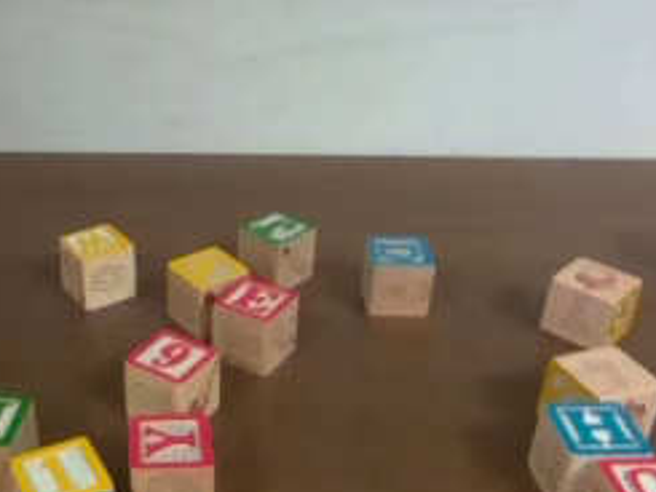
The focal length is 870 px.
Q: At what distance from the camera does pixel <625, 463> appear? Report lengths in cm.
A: 32.7 cm.
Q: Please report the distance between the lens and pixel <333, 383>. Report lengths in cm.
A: 40.2 cm.
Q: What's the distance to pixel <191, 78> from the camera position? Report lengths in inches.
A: 23.3 in.
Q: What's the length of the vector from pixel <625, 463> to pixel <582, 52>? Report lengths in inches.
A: 14.0 in.
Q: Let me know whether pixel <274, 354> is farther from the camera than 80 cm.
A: Nope.
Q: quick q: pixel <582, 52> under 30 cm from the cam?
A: Nope.
